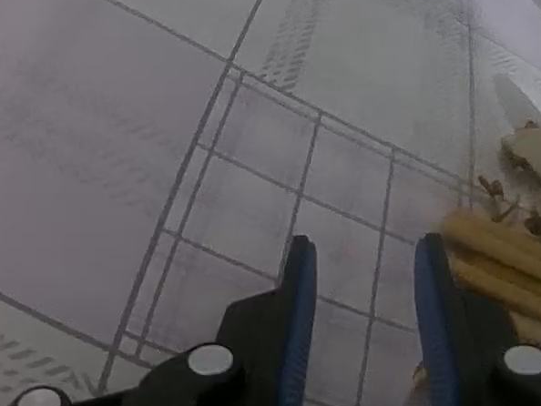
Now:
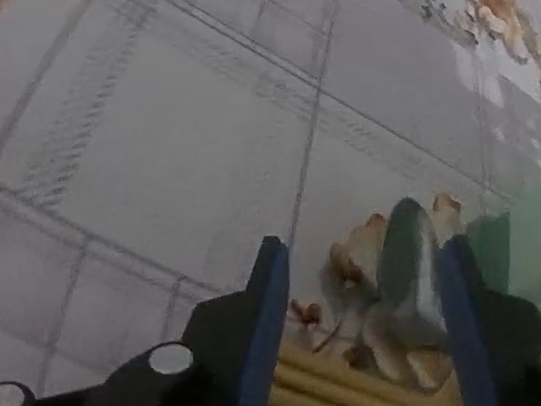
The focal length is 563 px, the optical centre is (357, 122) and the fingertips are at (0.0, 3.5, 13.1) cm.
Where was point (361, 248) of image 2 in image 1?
[524, 143]
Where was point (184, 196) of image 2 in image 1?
[388, 91]
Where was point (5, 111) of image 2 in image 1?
[240, 19]
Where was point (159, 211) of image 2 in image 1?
[372, 100]
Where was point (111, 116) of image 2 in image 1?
[323, 30]
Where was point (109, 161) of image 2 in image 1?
[327, 61]
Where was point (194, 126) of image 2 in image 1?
[385, 43]
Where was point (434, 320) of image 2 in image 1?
out of view
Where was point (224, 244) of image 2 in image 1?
[424, 130]
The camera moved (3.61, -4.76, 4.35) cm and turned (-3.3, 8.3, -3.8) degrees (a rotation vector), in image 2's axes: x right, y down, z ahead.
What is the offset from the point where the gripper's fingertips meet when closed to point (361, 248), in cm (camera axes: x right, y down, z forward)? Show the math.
In image 1: (524, 143)
Lens distortion: small
Without the rotation = (524, 143) rotated by (3.3, -8.3, 3.8) degrees = (438, 118)
Disparity in y = 118 - 248 = -130 px
Pixels from centre = 118 - 122 = -4 px
Depth = (focal length * move down - pixels from centre * move ahead) / disparity = (563 * (-4.76) - (-4) * 4.35) / (-130) = (-2679.88 - (-17.4)) / (-130) = -2662.48 / (-130) = 20.5 cm
Right of the camera = (x - centre x) * depth / focal length = (361 - 357) * 20.5 / 563 = 0.1 cm
Down from the camera = (y - centre y) * depth / focal length = (248 - 122) * 20.5 / 563 = 4.6 cm
From the fingertips = (right, down, depth) - fingertips = (0.1, 4.6, 20.5) - (0.0, 3.5, 13.1) = (0.1, 1.1, 7.4) cm
Between the fingers? no
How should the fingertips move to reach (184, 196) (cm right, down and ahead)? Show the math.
In image 1: (388, 91)
Lens distortion: small
Without the rotation = (388, 91) rotated by (3.3, -8.3, 3.8) degrees = (309, 58)
Disparity in y = 58 - 196 = -138 px
Pixels from centre = 58 - 122 = -64 px
Depth = (focal length * move down - pixels from centre * move ahead) / disparity = (563 * (-4.76) - (-64) * 4.35) / (-138) = (-2679.88 - (-278.4)) / (-138) = -2401.48 / (-138) = 17.4 cm
Right of the camera ≈ -5.6 cm
Down from the camera ≈ 2.4 cm
From the fingertips = (right, down, depth) - fingertips = (-5.6, 2.4, 17.4) - (0.0, 3.5, 13.1) = (-5.6, -1.1, 4.3) cm
Between the fingers? no
